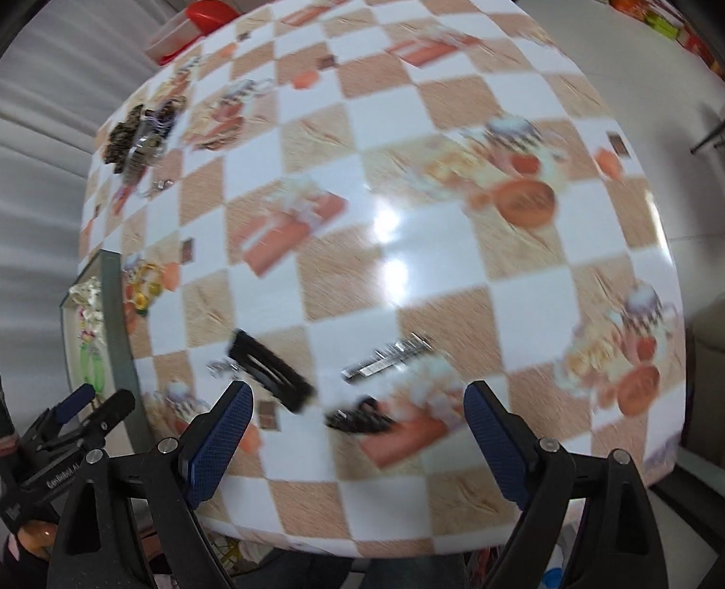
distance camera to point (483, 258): 190mm
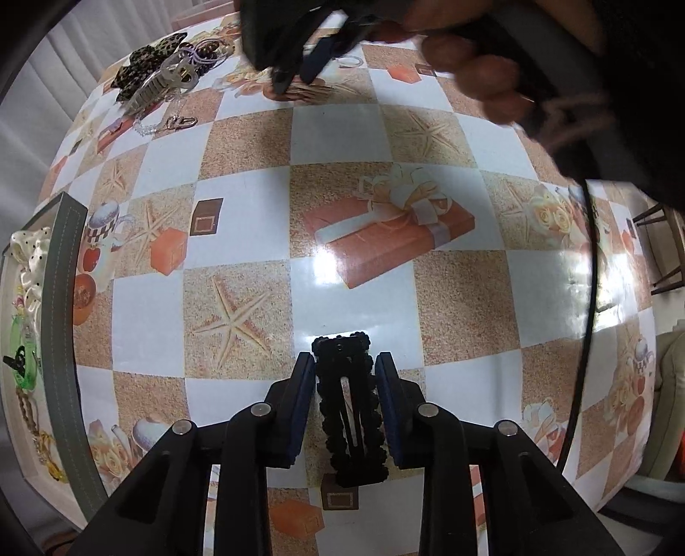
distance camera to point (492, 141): 170mm
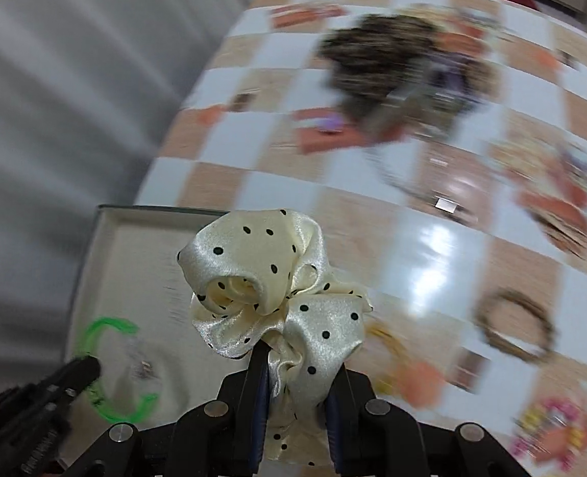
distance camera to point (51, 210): 425mm
